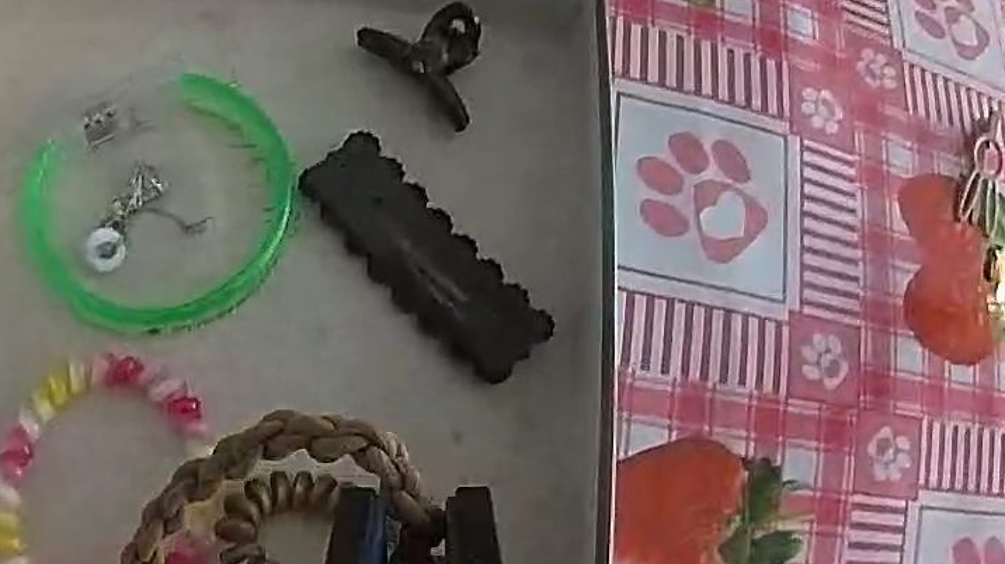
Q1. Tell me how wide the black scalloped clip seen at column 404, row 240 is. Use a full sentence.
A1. The black scalloped clip seen at column 404, row 240 has a width of 2.7 cm.

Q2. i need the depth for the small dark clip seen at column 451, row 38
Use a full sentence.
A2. Judging by eye, the small dark clip seen at column 451, row 38 is 25.2 cm from the camera.

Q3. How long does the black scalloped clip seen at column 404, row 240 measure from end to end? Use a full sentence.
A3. Physically, the black scalloped clip seen at column 404, row 240 is about 7.9 cm in length.

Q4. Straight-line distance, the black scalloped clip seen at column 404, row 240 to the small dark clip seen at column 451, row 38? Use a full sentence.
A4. The black scalloped clip seen at column 404, row 240 and the small dark clip seen at column 451, row 38 are 6.3 cm apart.

